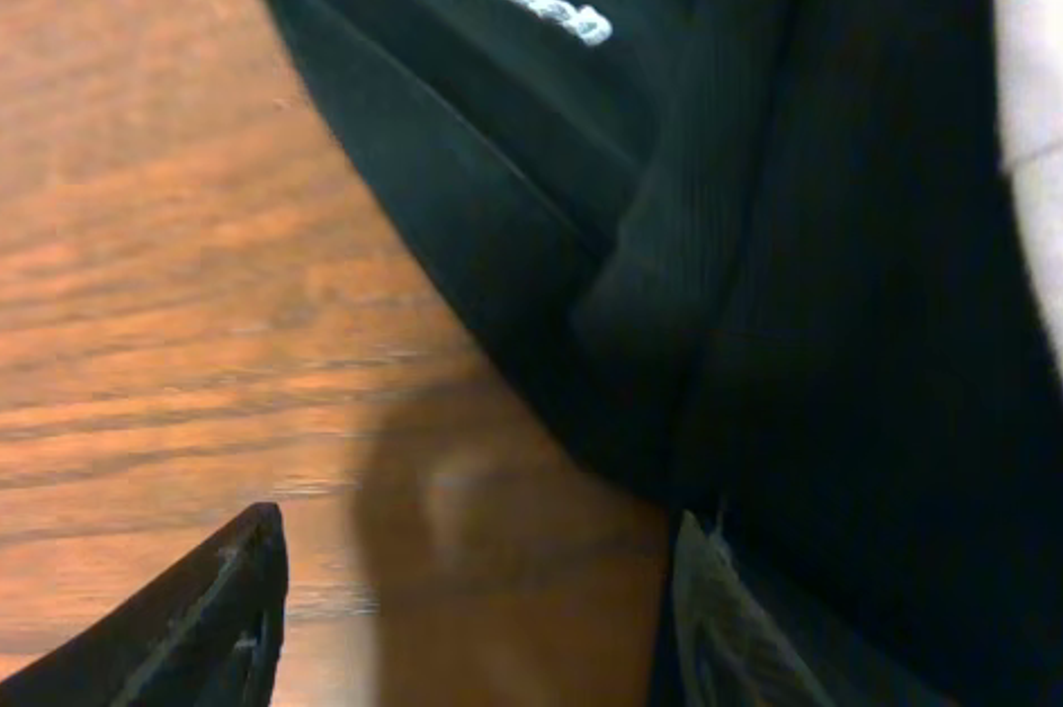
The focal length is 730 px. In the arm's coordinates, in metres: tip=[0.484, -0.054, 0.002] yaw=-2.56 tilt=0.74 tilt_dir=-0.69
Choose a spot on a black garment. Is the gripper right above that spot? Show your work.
Black garment: pixel (697, 201)
Spot straight below the gripper: (501, 560)
Error right in the image ≈ 0.030 m
Error up in the image ≈ 0.050 m
Image right, in the arm's axes = (cos(yaw), sin(yaw)) = (cos(-2.56), sin(-2.56)) = (-0.836, -0.549)
Image up, in the arm's axes = (-sin(yaw), cos(yaw)) = (0.549, -0.836)
Move = error right · image right + error up · image up = 0.030 · (-0.836, -0.549) + 0.050 · (0.549, -0.836) = (0.002, -0.058) m
Target = tip + move = (0.484, -0.054) + (0.002, -0.058) = (0.486, -0.112) m
Distance to move = √(0.002² + (-0.058)²) = 0.058 m
Lined up (within 0.02 m)? 0.058 ≥ 0.02, so no
